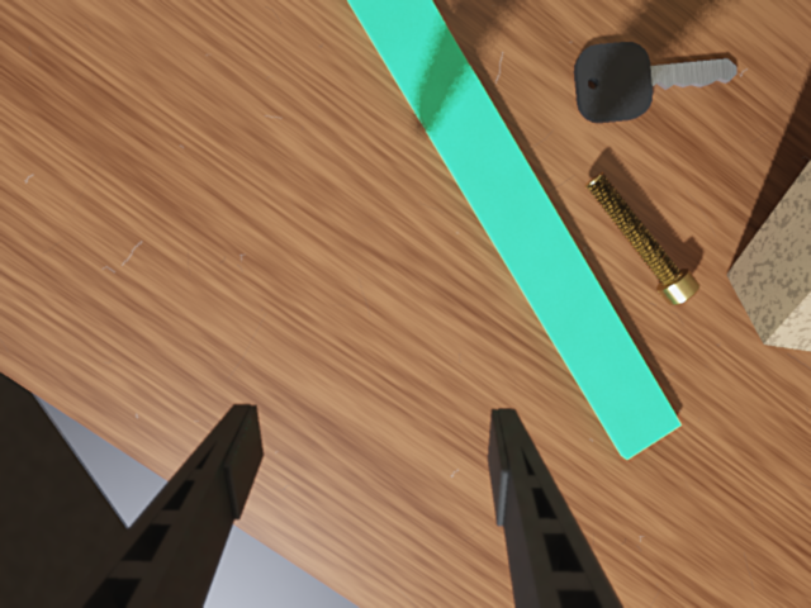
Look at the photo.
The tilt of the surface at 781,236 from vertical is 0 deg.
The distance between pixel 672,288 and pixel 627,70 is 0.078 m.
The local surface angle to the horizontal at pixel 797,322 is 42 deg.
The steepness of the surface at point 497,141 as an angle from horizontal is 0 deg.
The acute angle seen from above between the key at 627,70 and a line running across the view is 6 deg.
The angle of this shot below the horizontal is 85 deg.
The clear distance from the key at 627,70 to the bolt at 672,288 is 0.019 m.
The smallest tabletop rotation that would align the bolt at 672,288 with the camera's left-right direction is 50 deg.
